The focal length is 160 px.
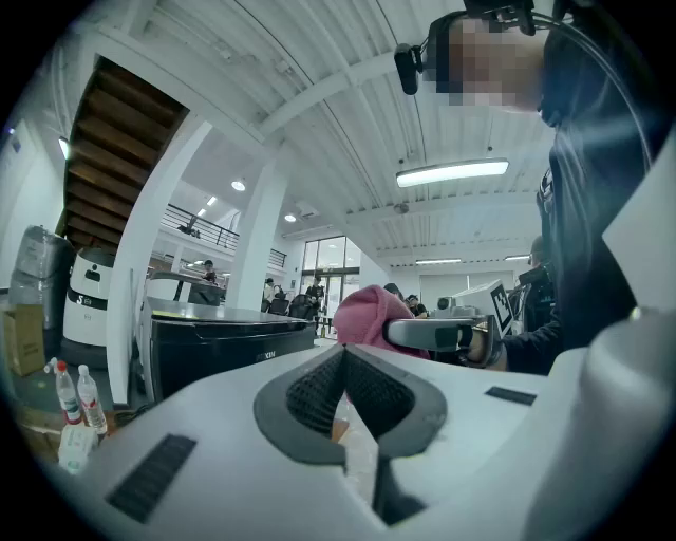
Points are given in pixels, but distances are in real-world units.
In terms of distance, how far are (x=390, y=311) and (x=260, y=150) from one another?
1.90 meters

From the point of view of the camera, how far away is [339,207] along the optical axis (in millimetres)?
2598

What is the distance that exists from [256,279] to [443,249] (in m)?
4.16

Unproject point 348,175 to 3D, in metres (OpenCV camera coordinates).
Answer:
(0.102, -1.209, 1.993)

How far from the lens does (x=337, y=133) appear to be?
1.39 metres

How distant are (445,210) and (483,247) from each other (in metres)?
2.21

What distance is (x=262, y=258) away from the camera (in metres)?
1.28

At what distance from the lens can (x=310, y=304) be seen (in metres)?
2.63

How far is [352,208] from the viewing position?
2722 millimetres

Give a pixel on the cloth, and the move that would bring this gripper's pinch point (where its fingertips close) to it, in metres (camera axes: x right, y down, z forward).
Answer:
(363, 316), offset (0.017, 0.000, 0.053)

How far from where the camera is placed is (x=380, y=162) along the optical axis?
170.7 cm

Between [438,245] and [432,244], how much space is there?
0.620 feet

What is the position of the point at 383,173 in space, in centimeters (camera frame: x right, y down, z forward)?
(56.4, -119.1, 187.6)

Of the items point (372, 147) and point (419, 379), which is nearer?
point (419, 379)

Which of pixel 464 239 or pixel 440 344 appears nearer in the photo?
pixel 440 344

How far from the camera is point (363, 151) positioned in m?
1.59

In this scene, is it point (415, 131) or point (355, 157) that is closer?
point (415, 131)

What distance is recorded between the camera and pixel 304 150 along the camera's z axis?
1626mm

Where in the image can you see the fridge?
[217,355]
